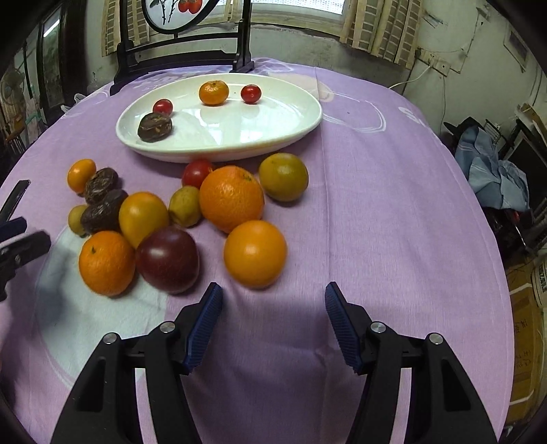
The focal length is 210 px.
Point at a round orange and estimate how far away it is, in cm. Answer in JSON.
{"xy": [255, 253], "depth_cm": 10.9}
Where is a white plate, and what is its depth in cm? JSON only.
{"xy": [308, 126], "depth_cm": 18.2}
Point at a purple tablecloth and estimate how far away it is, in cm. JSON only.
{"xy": [393, 222], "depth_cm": 16.7}
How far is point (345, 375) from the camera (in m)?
0.101
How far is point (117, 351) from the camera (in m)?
0.053
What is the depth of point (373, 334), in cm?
7.0
